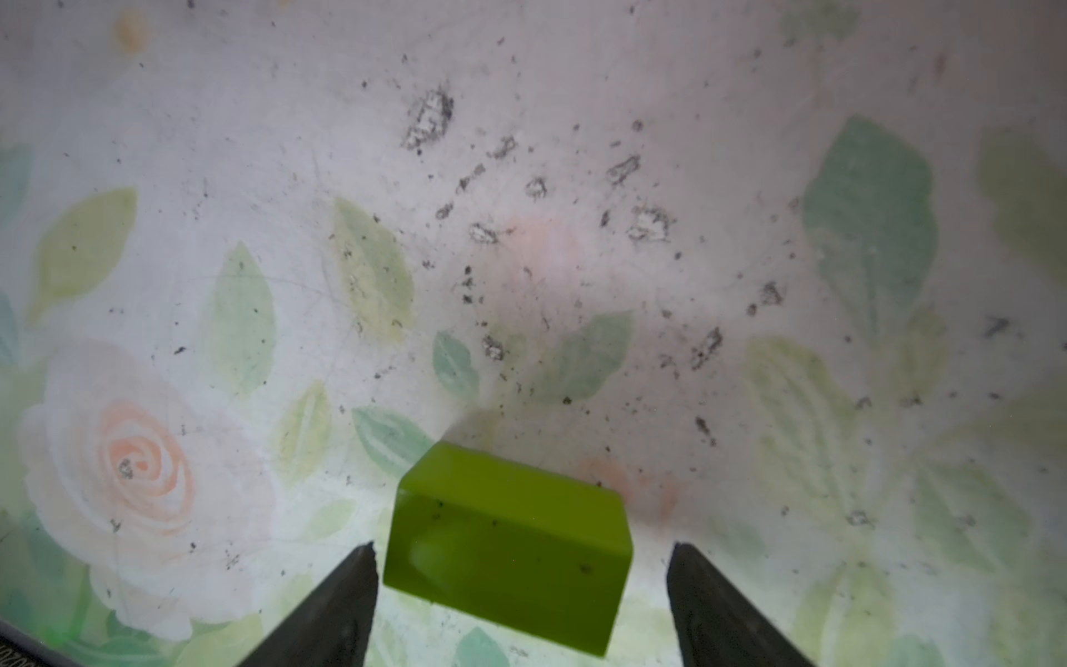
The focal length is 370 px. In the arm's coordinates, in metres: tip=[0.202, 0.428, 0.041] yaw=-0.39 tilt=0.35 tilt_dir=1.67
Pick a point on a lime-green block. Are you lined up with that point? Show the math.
Lime-green block: pixel (509, 540)
Spot straight below the gripper: (520, 563)
Error right in the picture ≈ -0.002 m
Error up in the picture ≈ 0.006 m
Picture right, in the arm's axes = (cos(yaw), sin(yaw)) = (cos(-0.39), sin(-0.39)) = (0.925, -0.380)
Picture up, in the arm's axes = (-sin(yaw), cos(yaw)) = (0.380, 0.925)
Move = error right × picture right + error up × picture up = -0.002 × (0.925, -0.380) + 0.006 × (0.380, 0.925) = (0.000, 0.006) m
Goal = tip + move = (0.202, 0.428) + (0.000, 0.006) = (0.202, 0.434) m
Distance to move = √(0.000² + 0.006²) = 0.006 m
Lined up (within 0.02 m)? 0.006 < 0.02, so yes
